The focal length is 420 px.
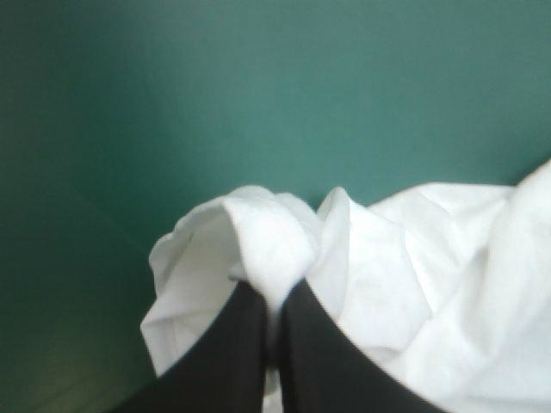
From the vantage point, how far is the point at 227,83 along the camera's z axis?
0.790ft

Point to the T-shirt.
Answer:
[268, 231]

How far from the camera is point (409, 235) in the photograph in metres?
0.236

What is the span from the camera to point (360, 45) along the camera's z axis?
0.249m

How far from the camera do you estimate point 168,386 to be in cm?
6.5

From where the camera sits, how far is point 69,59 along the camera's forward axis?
0.237 meters

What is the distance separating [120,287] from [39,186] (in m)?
0.069

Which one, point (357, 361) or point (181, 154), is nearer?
point (357, 361)

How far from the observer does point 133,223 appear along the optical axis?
0.227 meters

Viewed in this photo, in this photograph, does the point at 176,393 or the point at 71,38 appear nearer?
the point at 176,393

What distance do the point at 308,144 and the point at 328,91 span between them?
33mm

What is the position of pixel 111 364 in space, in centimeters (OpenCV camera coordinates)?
(-8.1, 9.1, 21.7)

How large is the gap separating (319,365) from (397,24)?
22.9 cm

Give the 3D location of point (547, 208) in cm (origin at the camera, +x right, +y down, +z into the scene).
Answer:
(14.9, 1.3, 23.2)

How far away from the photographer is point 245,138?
23.8 cm

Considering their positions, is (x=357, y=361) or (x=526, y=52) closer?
(x=357, y=361)

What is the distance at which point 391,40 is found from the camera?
0.822 ft

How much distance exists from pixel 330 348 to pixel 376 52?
0.209 m
